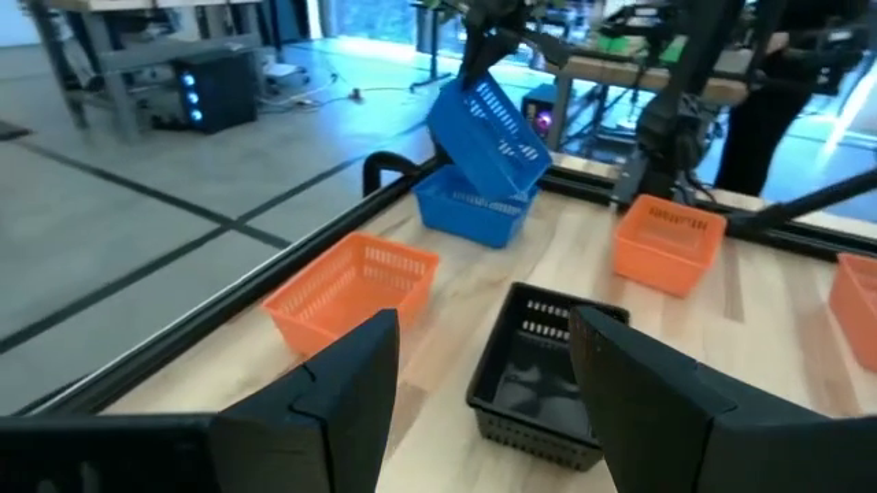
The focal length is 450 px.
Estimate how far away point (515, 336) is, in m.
0.447
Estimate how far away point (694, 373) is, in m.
0.070
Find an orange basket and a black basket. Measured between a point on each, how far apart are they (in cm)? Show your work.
Orange basket: at (370, 274), depth ≈ 51.8 cm
Black basket: at (522, 396), depth ≈ 38.9 cm
Offset across the image ≈ 18.4 cm
Depth offset = 51.8 - 38.9 = 12.9 cm
Straight-line distance = sqrt(offset across the image^2 + depth offset^2) = sqrt(18.4^2 + 12.9^2) = 22.5 cm
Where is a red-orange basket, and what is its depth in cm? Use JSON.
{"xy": [854, 288], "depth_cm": 48.6}
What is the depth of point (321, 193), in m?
2.534
